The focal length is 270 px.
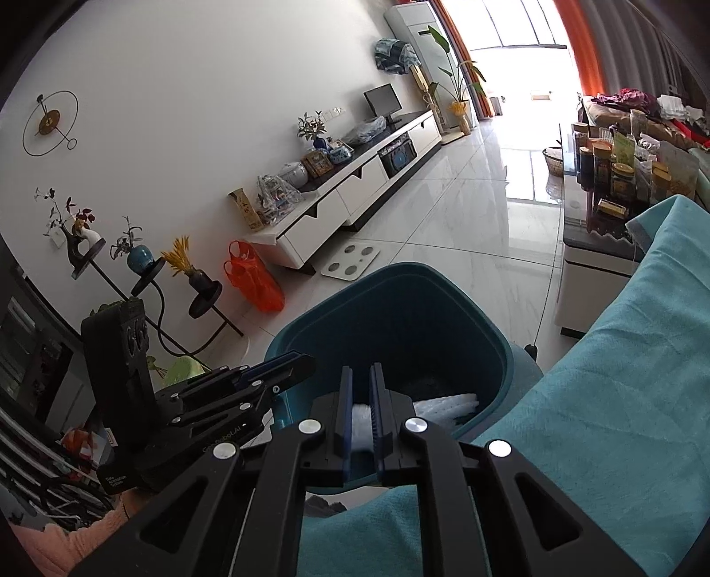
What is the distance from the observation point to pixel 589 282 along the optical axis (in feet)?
1.715

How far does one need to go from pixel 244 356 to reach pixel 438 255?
46.27 inches

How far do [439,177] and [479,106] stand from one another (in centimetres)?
173.5

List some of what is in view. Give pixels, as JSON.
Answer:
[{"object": "white crumpled tissue", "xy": [448, 406]}]

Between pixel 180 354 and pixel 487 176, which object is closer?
pixel 180 354

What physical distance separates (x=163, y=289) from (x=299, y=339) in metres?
1.426

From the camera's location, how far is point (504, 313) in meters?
0.948

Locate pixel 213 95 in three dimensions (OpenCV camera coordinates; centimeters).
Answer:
(-89.4, -131.2, 112.9)

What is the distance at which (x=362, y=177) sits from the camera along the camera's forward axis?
1710 millimetres

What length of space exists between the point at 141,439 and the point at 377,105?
2643 millimetres

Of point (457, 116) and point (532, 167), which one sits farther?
point (457, 116)

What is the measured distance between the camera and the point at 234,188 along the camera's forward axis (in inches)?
56.91

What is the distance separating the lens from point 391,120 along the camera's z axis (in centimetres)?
207.2

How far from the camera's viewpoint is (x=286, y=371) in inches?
6.84

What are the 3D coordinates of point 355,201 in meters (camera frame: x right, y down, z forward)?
(-0.015, -0.701, 1.724)

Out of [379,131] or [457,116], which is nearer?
[379,131]

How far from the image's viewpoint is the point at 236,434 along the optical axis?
0.115 metres

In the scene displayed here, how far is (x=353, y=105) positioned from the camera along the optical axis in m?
1.878
